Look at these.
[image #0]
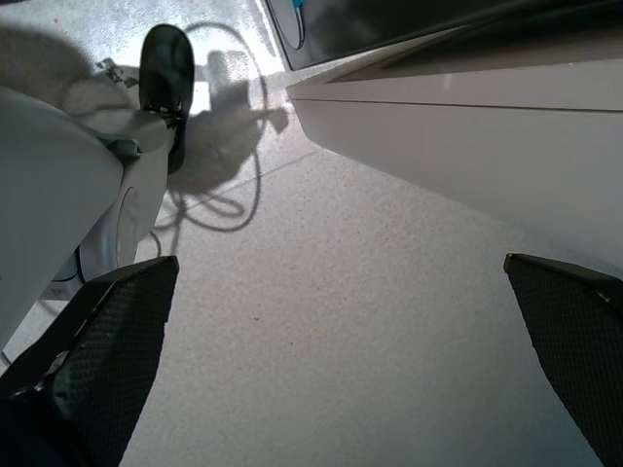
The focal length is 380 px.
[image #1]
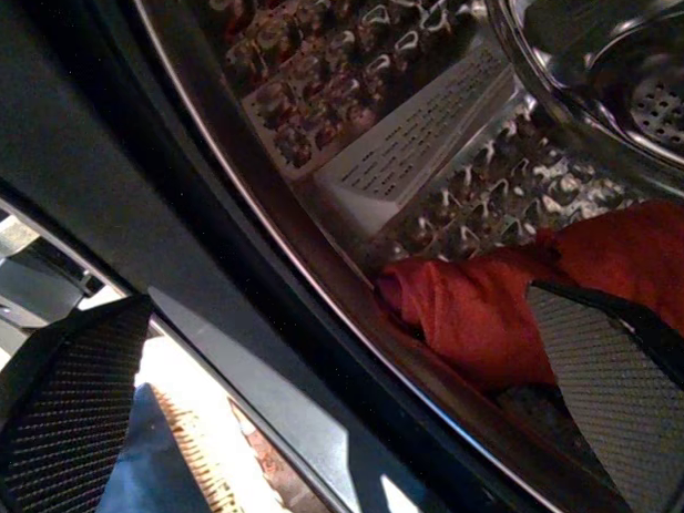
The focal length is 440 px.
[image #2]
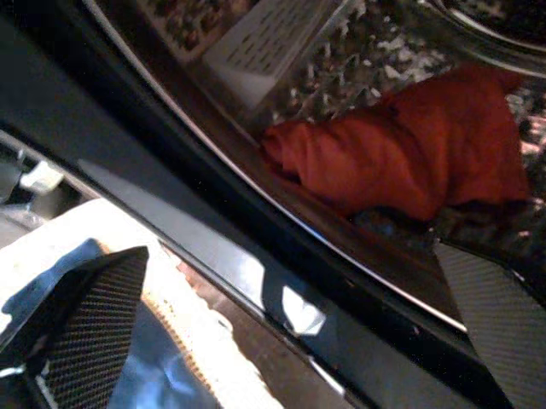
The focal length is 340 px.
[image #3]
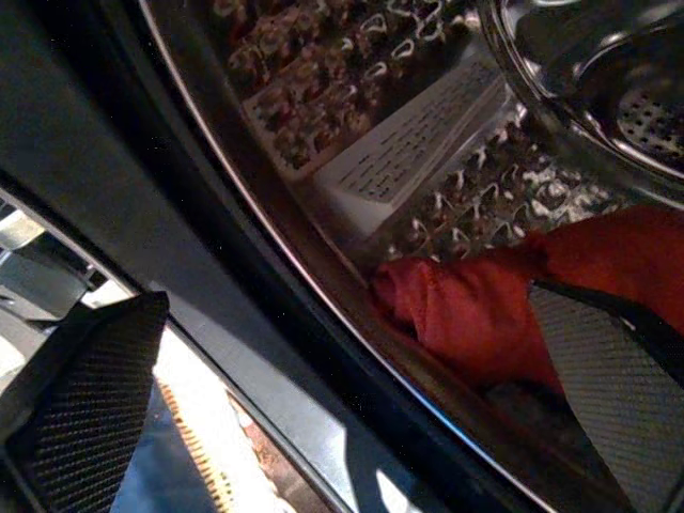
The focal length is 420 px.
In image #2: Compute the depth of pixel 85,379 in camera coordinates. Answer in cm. 6.8 cm.
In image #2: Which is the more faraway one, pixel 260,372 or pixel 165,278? Pixel 165,278 is further away.
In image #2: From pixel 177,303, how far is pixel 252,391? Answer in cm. Roughly 8.1 cm.
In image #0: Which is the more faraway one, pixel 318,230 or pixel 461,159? Pixel 318,230, I'd say.
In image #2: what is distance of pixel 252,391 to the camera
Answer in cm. Its depth is about 21.6 cm.
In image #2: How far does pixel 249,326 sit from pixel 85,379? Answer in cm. Looks like 16.9 cm.
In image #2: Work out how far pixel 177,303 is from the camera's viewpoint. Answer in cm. The camera is 24.9 cm from pixel 177,303.
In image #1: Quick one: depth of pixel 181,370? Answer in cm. Somewhere near 27.2 cm.
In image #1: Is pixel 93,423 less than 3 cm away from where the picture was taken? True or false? False
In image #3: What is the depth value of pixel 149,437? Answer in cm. Estimated at 25.5 cm.
